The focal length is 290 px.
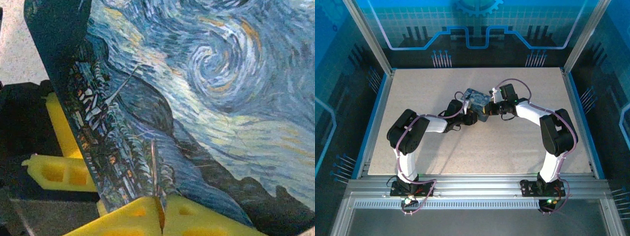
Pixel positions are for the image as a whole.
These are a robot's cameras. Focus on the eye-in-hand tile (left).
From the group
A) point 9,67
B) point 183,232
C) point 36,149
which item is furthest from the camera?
point 9,67

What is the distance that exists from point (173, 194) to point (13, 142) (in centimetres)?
11.5

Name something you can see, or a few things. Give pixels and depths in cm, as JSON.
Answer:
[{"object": "key", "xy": [154, 168], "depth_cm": 10.2}]

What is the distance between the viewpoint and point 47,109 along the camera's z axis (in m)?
0.170

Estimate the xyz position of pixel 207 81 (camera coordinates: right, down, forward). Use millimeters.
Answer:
(16, -12, 93)

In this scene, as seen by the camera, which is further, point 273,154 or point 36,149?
point 36,149

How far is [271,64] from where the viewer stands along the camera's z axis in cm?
8.2

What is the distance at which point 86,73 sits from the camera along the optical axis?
0.128 meters

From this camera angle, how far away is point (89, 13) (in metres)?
0.131

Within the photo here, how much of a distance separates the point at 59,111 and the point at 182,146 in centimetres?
9.9

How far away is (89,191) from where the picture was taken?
0.127 metres

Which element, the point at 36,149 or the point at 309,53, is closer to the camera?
the point at 309,53

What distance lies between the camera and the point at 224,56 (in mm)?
90

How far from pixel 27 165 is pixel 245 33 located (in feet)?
0.343

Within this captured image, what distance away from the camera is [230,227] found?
71 mm

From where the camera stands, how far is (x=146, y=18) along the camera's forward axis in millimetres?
110

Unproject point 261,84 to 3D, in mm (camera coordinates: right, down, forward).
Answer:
(30, -10, 83)

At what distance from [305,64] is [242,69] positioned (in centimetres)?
1.7
